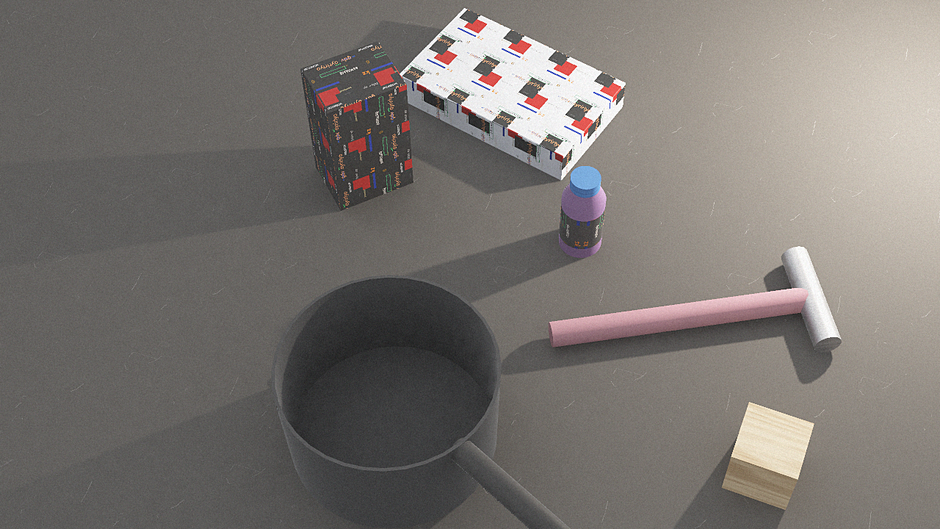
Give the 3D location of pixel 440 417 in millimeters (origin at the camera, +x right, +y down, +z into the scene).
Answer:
(-27, 144, 1260)

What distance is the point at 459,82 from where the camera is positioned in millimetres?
1468

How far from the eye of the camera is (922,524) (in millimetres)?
1195

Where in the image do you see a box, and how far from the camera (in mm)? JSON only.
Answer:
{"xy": [512, 92], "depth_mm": 1458}

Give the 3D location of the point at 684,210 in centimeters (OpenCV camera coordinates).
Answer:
(22.6, -5.7, 141.0)

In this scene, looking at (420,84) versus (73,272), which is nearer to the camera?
(73,272)

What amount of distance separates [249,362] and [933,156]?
762mm

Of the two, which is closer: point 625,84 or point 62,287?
point 62,287

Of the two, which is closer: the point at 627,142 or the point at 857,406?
the point at 857,406

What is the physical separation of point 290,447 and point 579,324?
305 millimetres

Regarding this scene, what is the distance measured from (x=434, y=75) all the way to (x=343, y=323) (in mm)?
352

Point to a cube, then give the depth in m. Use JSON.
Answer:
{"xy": [767, 455], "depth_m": 1.171}

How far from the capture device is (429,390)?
1.278m

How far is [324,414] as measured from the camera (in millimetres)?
1263

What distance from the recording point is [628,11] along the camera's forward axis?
1.589 m

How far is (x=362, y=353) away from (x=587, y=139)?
0.352 m

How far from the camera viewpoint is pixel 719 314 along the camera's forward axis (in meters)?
1.305

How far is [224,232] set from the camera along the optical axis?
1.398 meters

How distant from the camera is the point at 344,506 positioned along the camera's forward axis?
3.872 feet
